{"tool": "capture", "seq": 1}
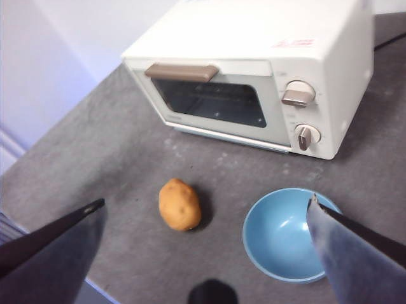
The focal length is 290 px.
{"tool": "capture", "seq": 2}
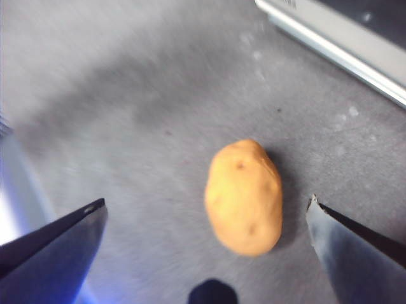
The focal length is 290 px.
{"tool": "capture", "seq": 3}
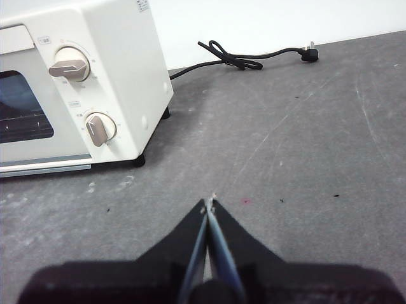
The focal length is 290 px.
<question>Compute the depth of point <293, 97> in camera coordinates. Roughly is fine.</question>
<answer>Depth: 48 cm.</answer>
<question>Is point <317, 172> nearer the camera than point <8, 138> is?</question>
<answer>yep</answer>
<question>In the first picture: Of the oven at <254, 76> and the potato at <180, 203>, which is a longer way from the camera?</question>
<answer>It's the potato.</answer>
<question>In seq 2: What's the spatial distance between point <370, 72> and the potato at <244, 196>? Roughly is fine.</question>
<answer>I get 17 cm.</answer>
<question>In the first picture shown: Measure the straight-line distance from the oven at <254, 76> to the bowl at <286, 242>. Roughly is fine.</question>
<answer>23 cm or so.</answer>
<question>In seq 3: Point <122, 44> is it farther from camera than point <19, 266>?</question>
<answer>yep</answer>
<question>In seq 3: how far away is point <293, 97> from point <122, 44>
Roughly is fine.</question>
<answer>My estimate is 29 cm.</answer>
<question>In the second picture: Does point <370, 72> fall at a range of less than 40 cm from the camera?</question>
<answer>yep</answer>
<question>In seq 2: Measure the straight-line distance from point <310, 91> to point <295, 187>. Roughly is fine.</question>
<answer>It's about 11 cm.</answer>
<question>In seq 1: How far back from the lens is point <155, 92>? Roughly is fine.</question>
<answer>Roughly 56 cm.</answer>
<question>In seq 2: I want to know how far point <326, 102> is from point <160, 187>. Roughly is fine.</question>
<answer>The distance is about 19 cm.</answer>
